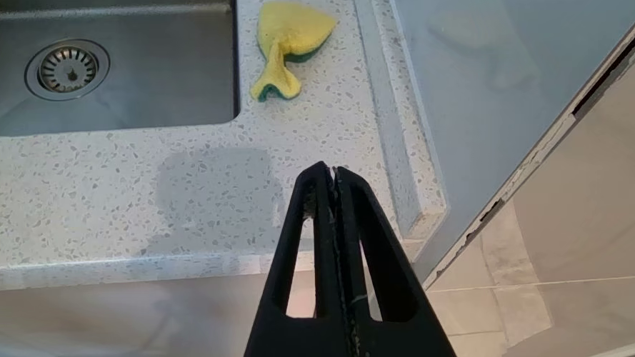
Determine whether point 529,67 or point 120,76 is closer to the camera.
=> Point 529,67 is closer.
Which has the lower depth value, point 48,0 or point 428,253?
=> That's point 428,253.
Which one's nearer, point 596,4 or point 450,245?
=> Point 596,4 is nearer.
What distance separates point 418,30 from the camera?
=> Roughly 294 millimetres.
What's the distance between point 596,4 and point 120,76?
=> Estimated: 604 millimetres.
